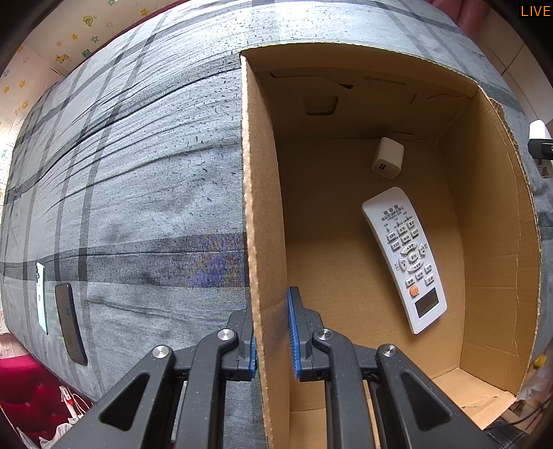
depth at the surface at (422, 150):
0.186 m
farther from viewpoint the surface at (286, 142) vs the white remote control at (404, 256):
the surface at (286, 142)
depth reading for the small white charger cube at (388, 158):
0.166 m
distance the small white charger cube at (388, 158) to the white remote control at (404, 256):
0.090 m
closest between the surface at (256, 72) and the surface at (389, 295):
the surface at (256, 72)
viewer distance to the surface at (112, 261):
0.228 m
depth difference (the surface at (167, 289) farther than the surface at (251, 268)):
0.128 m
